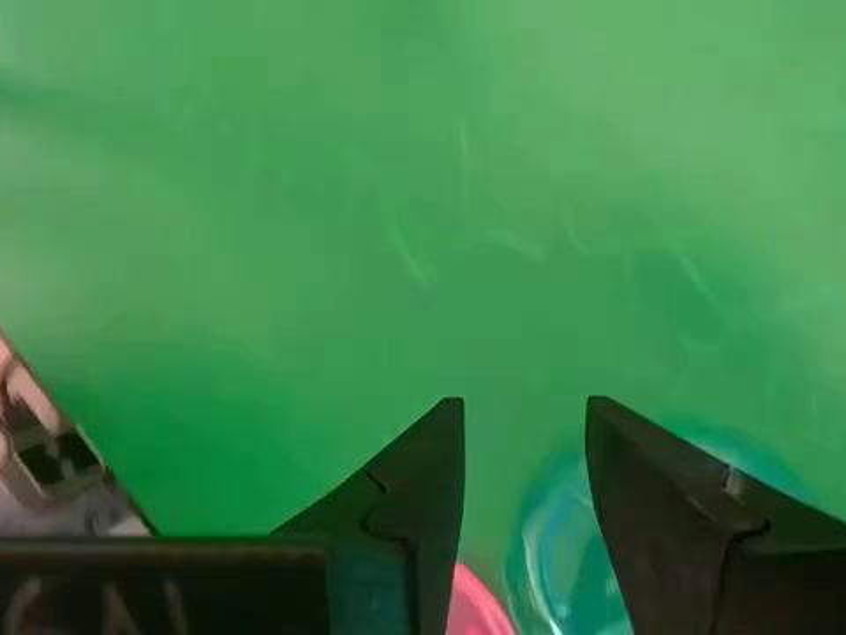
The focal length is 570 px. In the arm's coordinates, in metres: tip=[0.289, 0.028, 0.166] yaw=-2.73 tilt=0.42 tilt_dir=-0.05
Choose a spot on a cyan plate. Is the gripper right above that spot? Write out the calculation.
Cyan plate: pixel (568, 540)
Spot straight below the gripper: (627, 300)
Offset right in the image ≈ -0.023 m
Offset up in the image ≈ -0.127 m
Image right, in the arm's axes = (cos(yaw), sin(yaw)) = (cos(-2.73), sin(-2.73)) = (-0.916, -0.400)
Image up, in the arm's axes = (-sin(yaw), cos(yaw)) = (0.400, -0.916)
Move = offset right × image right + offset up × image up = -0.023 × (-0.916, -0.400) + (-0.127) × (0.400, -0.916) = (-0.030, 0.126) m
New position = tip + move = (0.289, 0.028) + (-0.030, 0.126) = (0.259, 0.154) m
Distance to move = √((-0.030)² + 0.126²) = 0.130 m
Lined up (within 0.02 m)? 0.130 ≥ 0.02, so no
